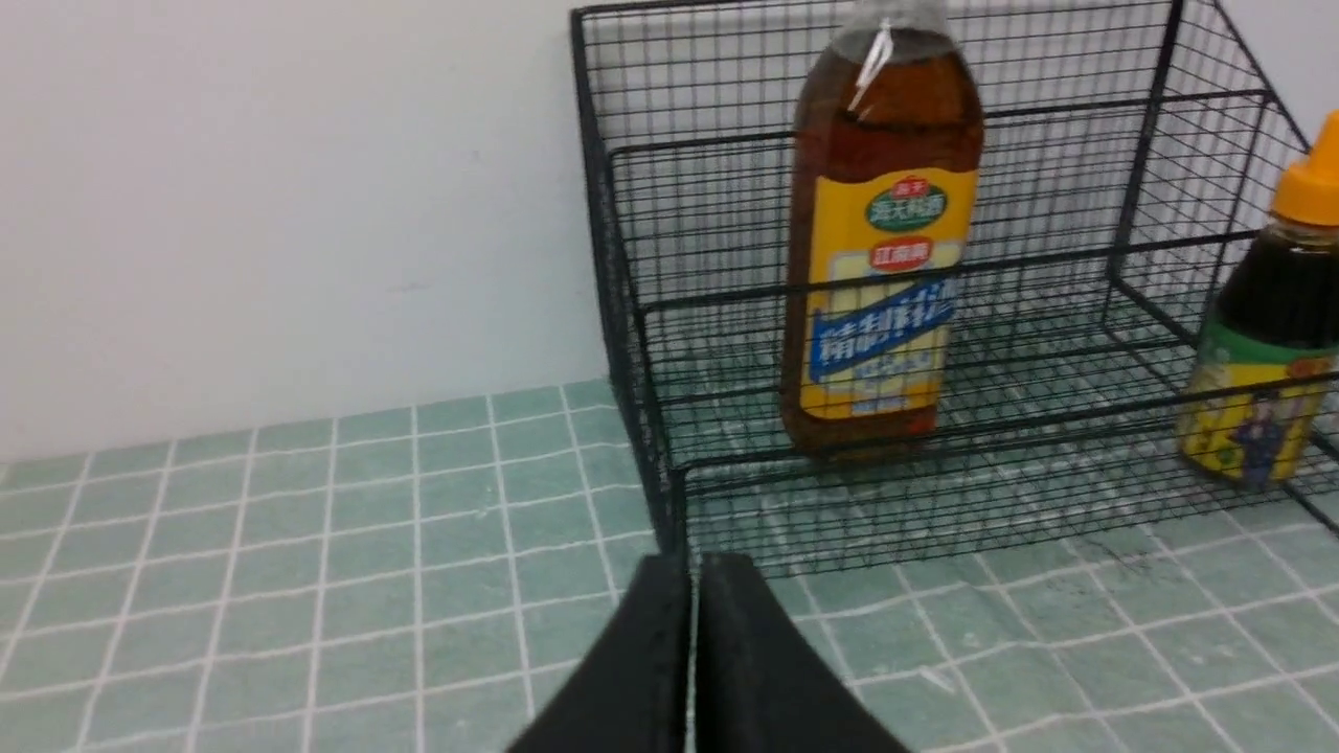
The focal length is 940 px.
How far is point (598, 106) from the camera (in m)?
0.531
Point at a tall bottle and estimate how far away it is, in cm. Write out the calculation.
Position in the image: (885, 241)
Opposite edges: (790, 222), (967, 234)
Span in pixels = √((967 - 790)² + (234 - 222)²) = 177 px
Physical span ≈ 8.0 cm
Depth = focal length · physical span / span in pixels = 940 · 8.0 / 177 = 42.5 cm
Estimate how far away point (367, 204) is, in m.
0.535
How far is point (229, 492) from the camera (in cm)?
54.9
